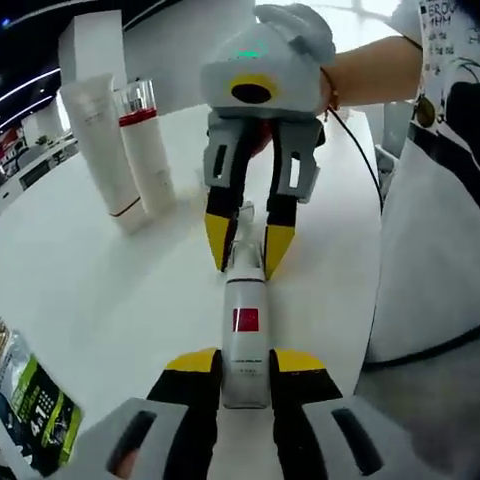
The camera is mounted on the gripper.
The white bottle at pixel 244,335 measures 2.7 cm across.
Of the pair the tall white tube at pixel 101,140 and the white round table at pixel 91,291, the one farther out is the white round table.
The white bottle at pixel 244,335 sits 11.4 cm from the camera.
